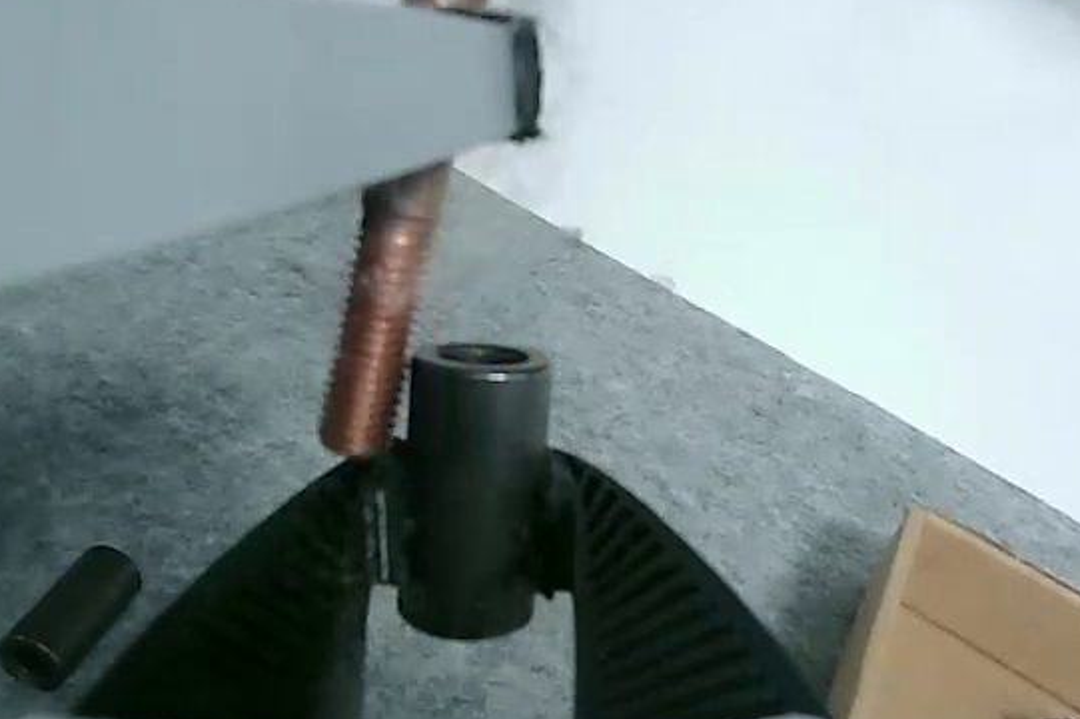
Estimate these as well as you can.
Q: Width of the upright sleeve at (474, 466) please. Measure in meters. Format: JSON
A: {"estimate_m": 0.021}
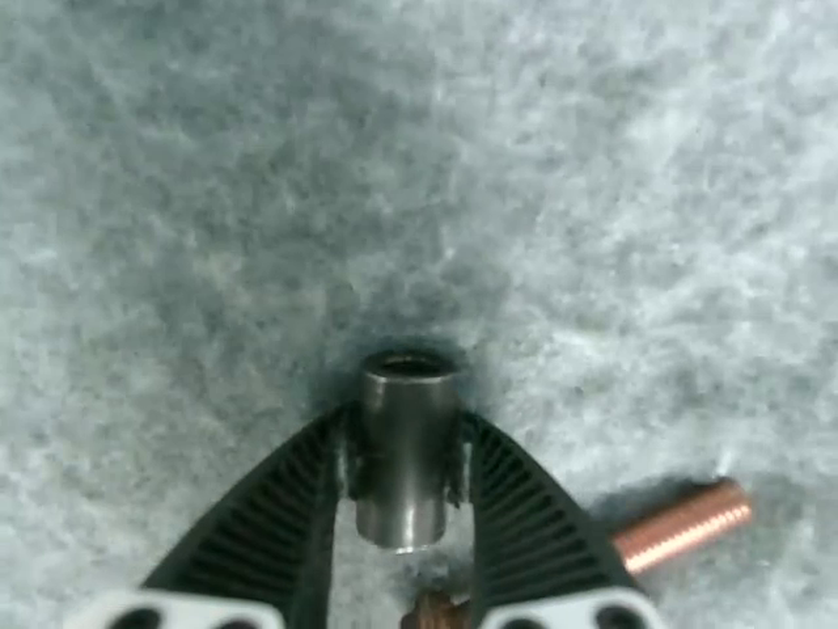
Q: Width of the dark sleeve at (407, 459) please. Measure in meters. Format: JSON
A: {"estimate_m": 0.024}
